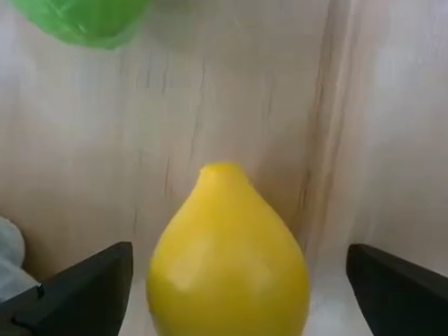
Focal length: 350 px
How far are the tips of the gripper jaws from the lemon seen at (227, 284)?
0.023 metres
